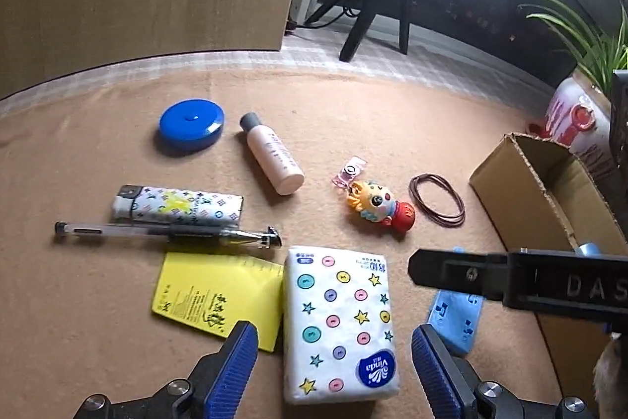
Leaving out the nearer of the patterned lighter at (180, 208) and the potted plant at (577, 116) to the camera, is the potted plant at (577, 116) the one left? yes
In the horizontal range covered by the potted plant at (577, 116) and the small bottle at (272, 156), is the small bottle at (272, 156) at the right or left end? left
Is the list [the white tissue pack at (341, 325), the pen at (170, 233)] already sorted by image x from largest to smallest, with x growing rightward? yes
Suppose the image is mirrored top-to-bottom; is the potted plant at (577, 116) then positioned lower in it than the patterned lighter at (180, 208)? yes
